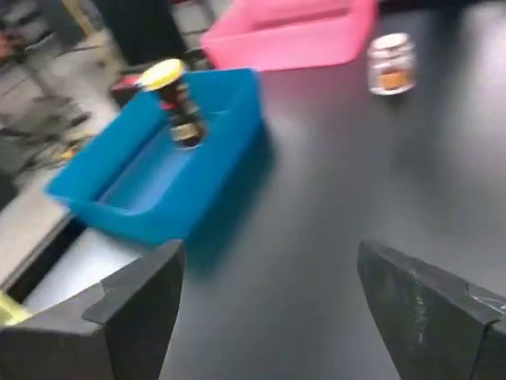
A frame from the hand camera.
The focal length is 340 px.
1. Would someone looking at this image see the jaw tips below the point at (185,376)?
no
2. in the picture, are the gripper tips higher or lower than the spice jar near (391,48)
lower
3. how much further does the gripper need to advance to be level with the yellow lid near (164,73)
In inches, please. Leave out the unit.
13.4
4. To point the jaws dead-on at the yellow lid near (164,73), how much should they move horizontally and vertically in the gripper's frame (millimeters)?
left by 104; up by 51
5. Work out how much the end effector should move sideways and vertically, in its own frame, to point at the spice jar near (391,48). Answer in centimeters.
right by 16.0; up by 7.9
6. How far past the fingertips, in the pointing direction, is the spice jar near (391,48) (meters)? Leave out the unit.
0.325
